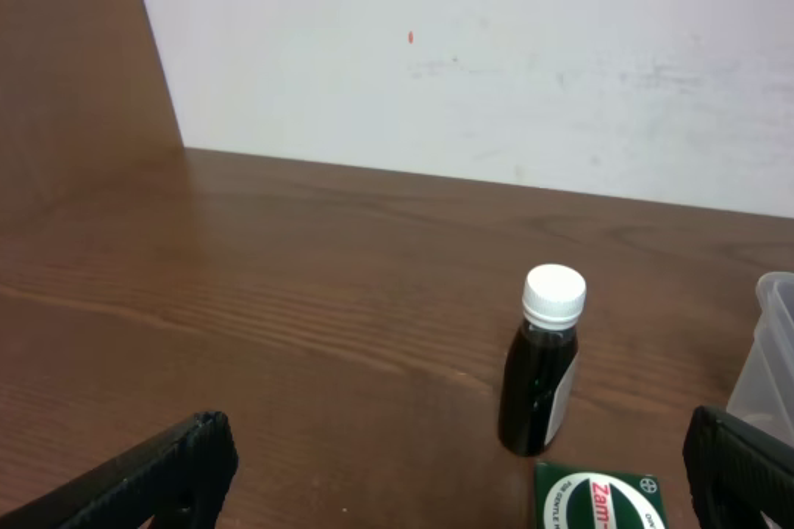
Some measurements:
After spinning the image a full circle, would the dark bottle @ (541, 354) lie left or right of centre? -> right
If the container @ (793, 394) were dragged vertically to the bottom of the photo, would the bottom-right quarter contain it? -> yes
